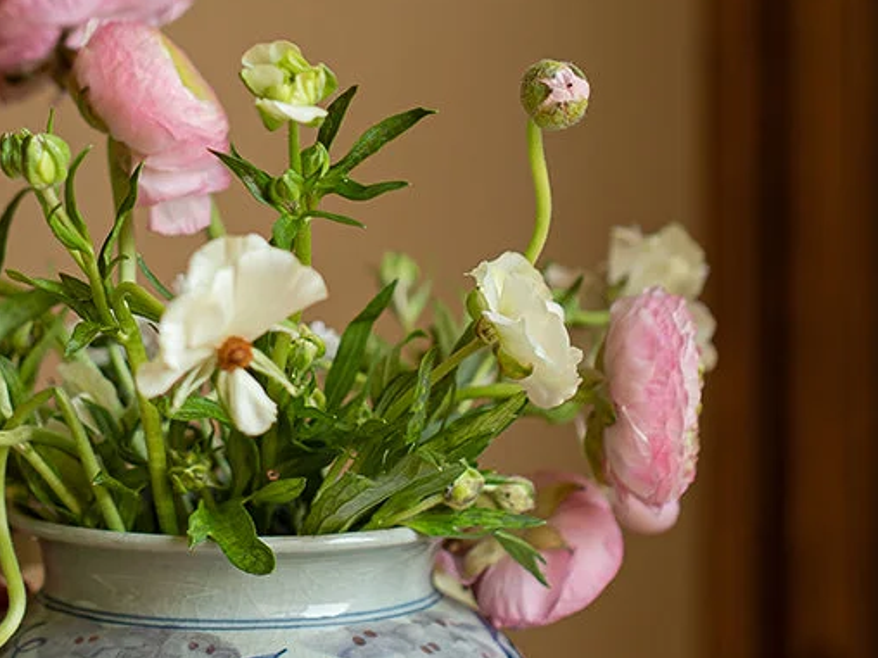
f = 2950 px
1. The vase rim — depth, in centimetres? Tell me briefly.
Approximately 84.3 centimetres.
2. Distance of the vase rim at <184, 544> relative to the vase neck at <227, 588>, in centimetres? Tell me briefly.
Best guess: 2.0 centimetres.
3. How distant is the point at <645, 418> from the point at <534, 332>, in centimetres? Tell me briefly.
Just about 5.9 centimetres.
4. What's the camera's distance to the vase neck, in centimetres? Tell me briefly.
About 85.2 centimetres.
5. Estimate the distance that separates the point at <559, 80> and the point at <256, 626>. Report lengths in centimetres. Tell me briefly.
I get 17.7 centimetres.
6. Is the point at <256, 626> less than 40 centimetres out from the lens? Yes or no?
No.
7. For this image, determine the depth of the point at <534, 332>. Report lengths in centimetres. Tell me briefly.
Close to 80.2 centimetres.
